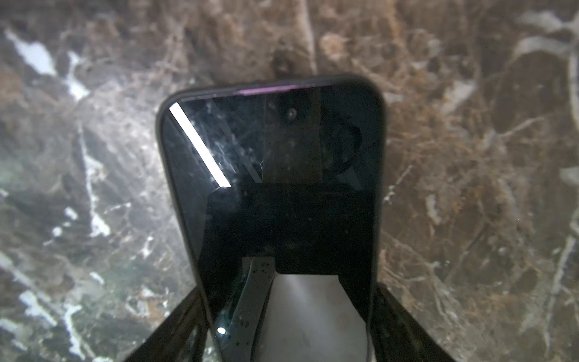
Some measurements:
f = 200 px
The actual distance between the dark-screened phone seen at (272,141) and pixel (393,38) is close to 5.5 cm.
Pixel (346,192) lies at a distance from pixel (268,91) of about 5.0 cm.
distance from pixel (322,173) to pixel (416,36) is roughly 5.7 cm
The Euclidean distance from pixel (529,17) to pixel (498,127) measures 3.6 cm.
